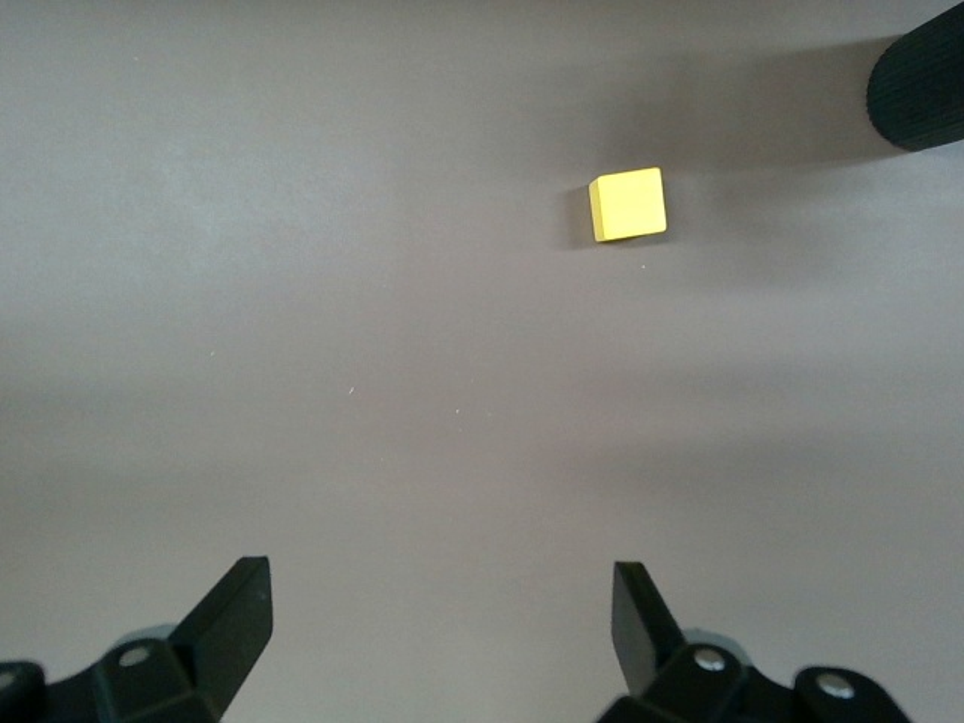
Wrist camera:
how much left or right till im lined up with the yellow block
Give it in inches. A rough figure will do.
right: 5 inches

Suppose you drive the end effector forward by 6 inches. Would you still come up short of the yellow block? Reply YES or NO.
YES

